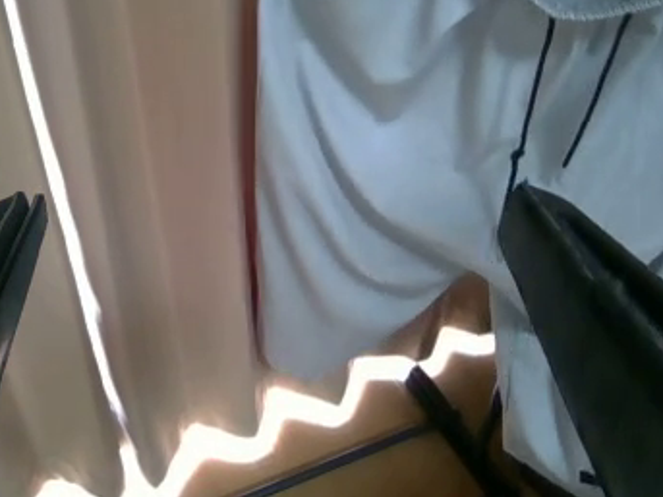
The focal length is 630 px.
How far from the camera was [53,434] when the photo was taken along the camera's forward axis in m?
0.960

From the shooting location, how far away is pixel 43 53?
0.543m

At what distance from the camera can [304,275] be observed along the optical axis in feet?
2.374

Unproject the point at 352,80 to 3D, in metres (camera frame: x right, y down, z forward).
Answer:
(0.018, -0.156, 0.598)

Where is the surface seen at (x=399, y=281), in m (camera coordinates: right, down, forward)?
(0.068, 0.034, 0.692)

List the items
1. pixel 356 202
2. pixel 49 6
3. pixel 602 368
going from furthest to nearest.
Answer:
pixel 356 202
pixel 49 6
pixel 602 368

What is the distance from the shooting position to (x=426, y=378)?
1279 mm

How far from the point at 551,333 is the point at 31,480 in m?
1.110

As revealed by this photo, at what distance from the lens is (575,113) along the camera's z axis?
0.526 metres

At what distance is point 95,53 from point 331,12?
23.8 cm

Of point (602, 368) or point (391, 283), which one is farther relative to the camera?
point (391, 283)

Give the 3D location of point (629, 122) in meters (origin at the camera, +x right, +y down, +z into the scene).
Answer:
(0.216, -0.093, 0.509)

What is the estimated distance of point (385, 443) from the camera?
1218mm

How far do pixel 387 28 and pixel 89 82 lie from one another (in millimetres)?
287

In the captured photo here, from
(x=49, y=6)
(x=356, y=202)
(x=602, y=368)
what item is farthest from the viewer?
(x=356, y=202)

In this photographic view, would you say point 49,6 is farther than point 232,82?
No

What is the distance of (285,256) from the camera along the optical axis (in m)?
0.728

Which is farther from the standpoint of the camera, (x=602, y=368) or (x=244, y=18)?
(x=244, y=18)

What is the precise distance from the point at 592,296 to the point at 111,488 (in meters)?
1.091

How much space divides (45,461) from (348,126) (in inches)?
31.30

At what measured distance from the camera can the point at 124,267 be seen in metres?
0.788

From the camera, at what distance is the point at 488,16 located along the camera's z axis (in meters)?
0.517

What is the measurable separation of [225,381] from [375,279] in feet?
1.526
